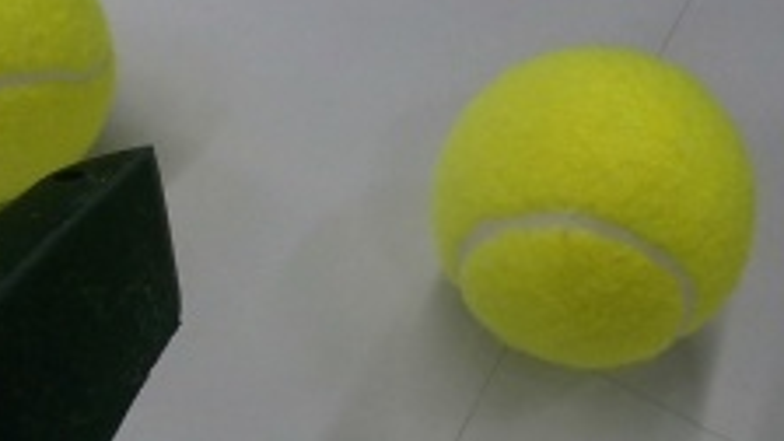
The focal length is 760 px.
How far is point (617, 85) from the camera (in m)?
0.139
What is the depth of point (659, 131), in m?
0.135
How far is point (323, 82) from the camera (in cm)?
22.1
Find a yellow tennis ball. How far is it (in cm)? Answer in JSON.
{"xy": [593, 169], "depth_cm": 13.2}
